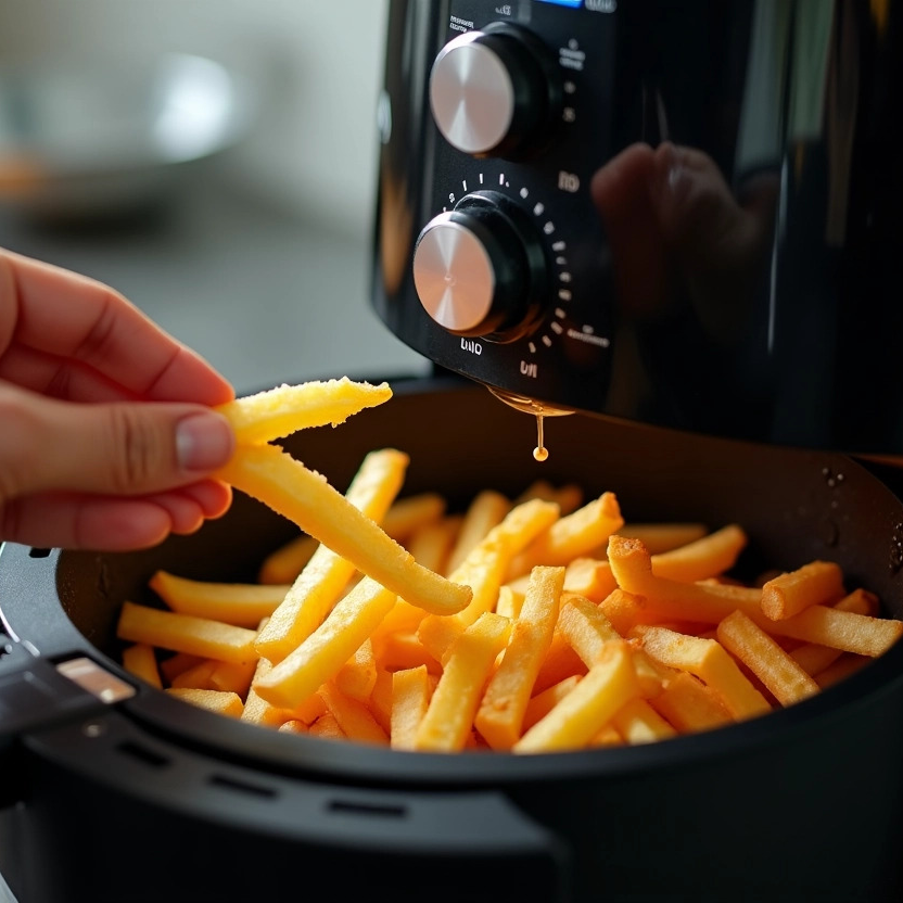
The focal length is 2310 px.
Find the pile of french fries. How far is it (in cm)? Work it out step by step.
Position in the image: (487, 611)
Edges: (150, 585), (884, 648)
Size in the image = sqrt((884 - 150)^2 + (648 - 585)^2) = 737 px
Physical size: about 20.8 cm
Distance from the camera = focal length * physical size / size in the image = 2310 * 20.8 / 737 = 65.2 cm
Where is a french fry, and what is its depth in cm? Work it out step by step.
Position in the image: (339, 526)
Edges: (236, 453), (462, 609)
Size in the image = sqrt((462 - 236)^2 + (609 - 453)^2) = 275 px
Physical size: about 7.3 cm
Distance from the camera = focal length * physical size / size in the image = 2310 * 7.3 / 275 = 61.3 cm
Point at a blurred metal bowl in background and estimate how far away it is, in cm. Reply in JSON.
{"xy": [68, 128], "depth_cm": 134.0}
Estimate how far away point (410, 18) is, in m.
0.634
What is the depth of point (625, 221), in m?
0.585
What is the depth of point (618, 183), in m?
0.585
